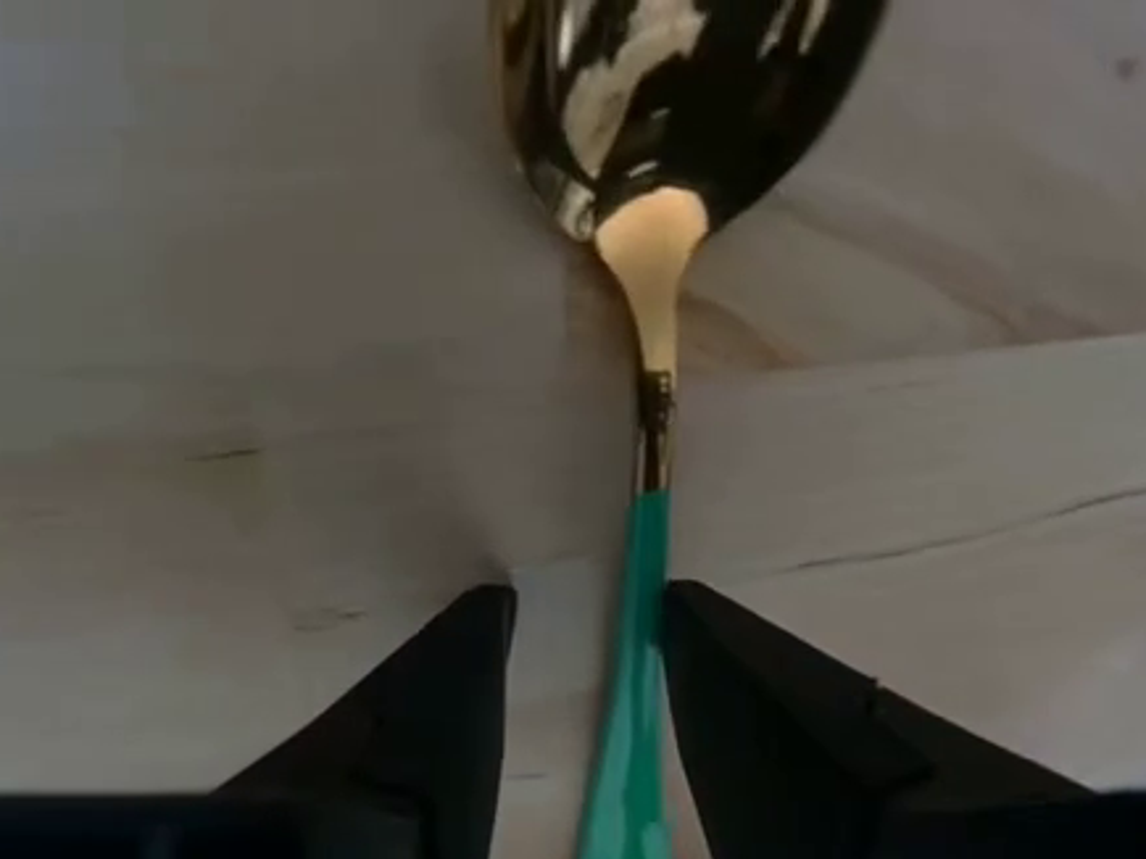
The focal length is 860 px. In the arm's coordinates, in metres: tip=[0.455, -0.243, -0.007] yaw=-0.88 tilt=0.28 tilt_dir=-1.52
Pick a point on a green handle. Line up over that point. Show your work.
Green handle: pixel (628, 725)
Where the gripper would land: (588, 631)
Offset right in the image ≈ 0.001 m
Offset up in the image ≈ -0.005 m
Image right, in the arm's axes = (cos(yaw), sin(yaw)) = (cos(-0.88), sin(-0.88)) = (0.637, -0.771)
Image up, in the arm's axes = (-sin(yaw), cos(yaw)) = (0.771, 0.637)
Move = offset right × image right + offset up × image up = 0.001 × (0.637, -0.771) + (-0.005) × (0.771, 0.637) = (-0.003, -0.004) m
Target = tip + move = (0.455, -0.243) + (-0.003, -0.004) = (0.452, -0.247) m
Distance to move = √((-0.003)² + (-0.004)²) = 0.005 m
Already lined up (within 0.02 m)? 0.005 < 0.02, so yes
